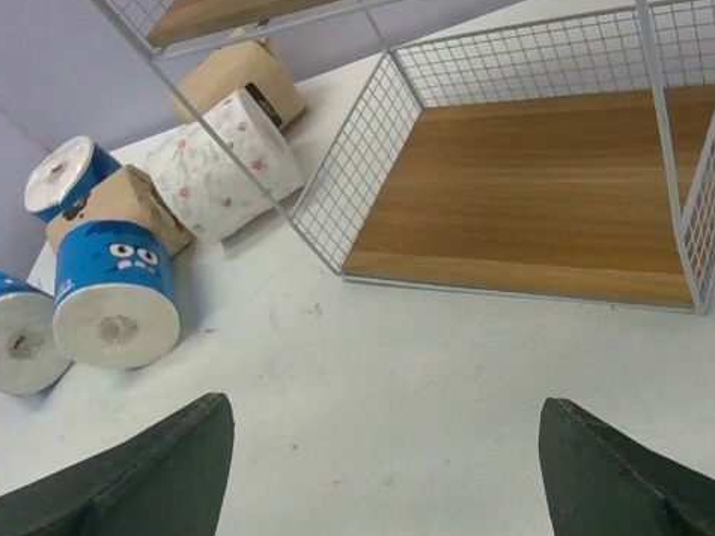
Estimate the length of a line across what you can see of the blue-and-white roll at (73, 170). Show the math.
True size ~ 10.8 cm
Edge pixels: (28, 208), (101, 148)
Size in pixels = sqrt((101 - 28)**2 + (208 - 148)**2) = 94 px
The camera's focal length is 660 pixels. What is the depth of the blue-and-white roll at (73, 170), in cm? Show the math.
Depth = focal length * true size / size in pixels = 660 * 10.8 / 94 = 75.8 cm
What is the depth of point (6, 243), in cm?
91.4
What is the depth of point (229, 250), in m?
0.685
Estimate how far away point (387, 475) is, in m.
0.453
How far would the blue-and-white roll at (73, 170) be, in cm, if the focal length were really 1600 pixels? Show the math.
Depth = focal length * true size / size in pixels = 1600 * 10.8 / 94 = 183.8 cm
